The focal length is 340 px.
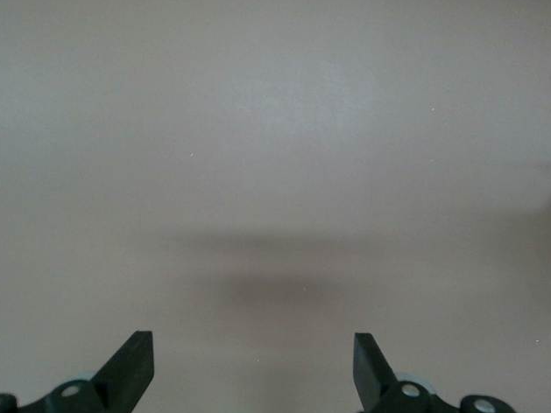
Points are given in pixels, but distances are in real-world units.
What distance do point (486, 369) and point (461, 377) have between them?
4.3 cm

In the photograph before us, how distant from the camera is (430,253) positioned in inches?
20.93

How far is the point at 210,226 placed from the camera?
1.779 feet

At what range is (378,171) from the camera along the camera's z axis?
1.707ft

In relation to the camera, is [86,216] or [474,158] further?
[86,216]

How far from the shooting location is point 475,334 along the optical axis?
54.4 cm

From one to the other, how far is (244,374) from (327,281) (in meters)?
0.216

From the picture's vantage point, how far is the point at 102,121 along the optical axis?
534 millimetres

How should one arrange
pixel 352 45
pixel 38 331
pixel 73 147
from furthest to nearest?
pixel 38 331
pixel 73 147
pixel 352 45

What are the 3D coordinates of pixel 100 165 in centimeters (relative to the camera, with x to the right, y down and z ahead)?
(-28.0, -6.5, 54.2)

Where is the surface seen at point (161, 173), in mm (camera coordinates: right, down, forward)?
(-180, -52, 538)

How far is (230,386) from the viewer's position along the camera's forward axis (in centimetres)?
57.7

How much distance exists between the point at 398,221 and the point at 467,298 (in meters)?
0.171

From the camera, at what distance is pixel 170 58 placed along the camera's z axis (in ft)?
1.695

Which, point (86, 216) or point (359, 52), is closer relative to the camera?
point (359, 52)

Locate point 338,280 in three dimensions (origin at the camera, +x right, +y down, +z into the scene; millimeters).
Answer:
(101, 119, 543)

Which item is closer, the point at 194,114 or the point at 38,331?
the point at 194,114

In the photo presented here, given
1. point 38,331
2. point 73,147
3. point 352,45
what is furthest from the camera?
point 38,331

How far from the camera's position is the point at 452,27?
19.29 inches

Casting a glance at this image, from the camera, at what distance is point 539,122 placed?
0.500 meters

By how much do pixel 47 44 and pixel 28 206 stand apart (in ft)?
0.847

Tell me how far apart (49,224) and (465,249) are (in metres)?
0.675

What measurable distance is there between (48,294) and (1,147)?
254mm
